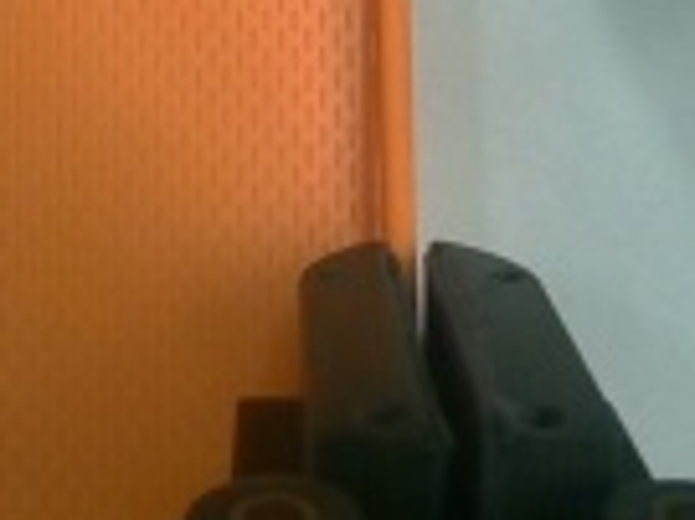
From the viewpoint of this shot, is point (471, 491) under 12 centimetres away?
Yes.
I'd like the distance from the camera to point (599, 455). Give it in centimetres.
7.3
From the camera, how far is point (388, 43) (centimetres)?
9.9
